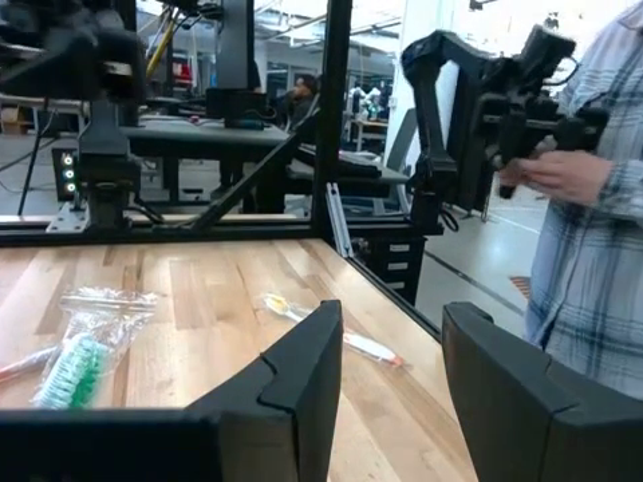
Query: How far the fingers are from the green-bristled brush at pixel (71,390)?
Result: roughly 28.9 cm
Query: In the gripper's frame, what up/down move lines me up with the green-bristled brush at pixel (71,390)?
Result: down by 14.0 cm
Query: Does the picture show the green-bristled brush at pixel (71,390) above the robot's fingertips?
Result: no
